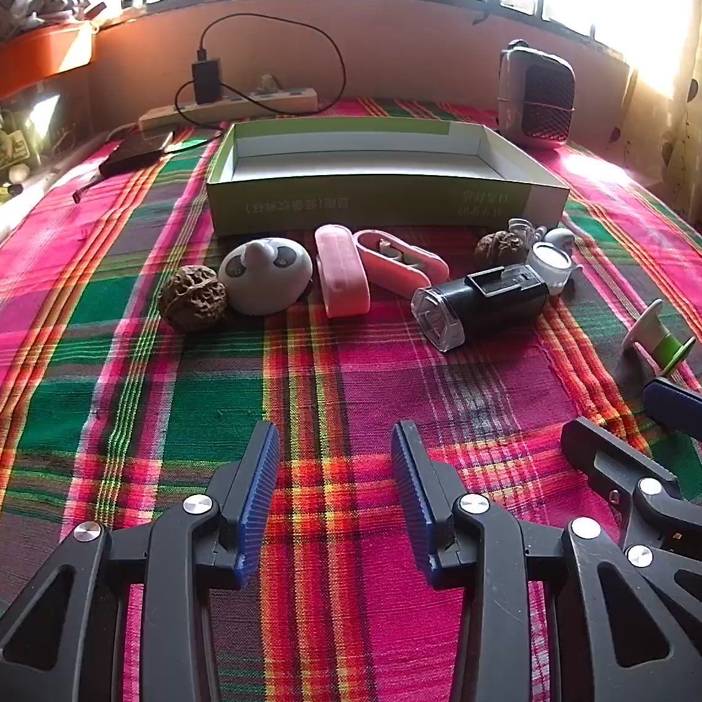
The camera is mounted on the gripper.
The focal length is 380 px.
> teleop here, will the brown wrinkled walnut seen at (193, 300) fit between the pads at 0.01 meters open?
nope
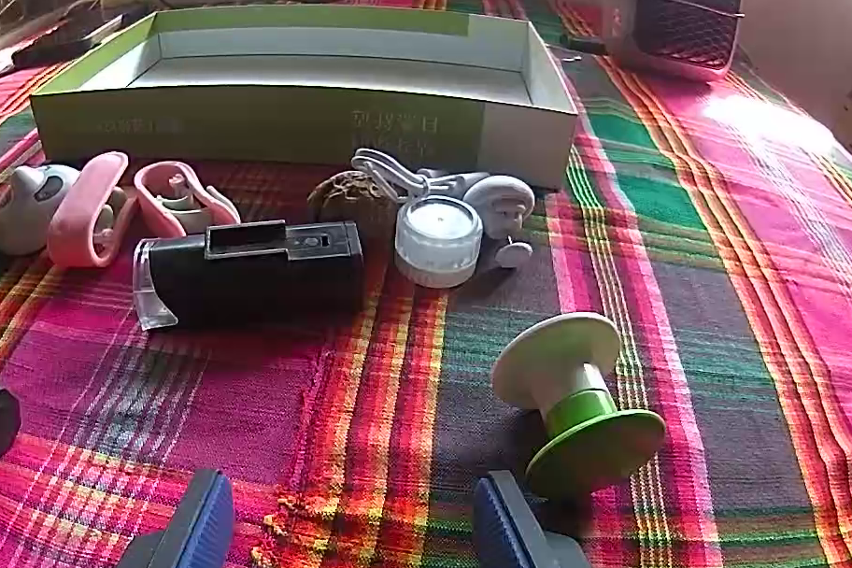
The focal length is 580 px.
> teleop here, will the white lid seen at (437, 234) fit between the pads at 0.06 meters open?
yep
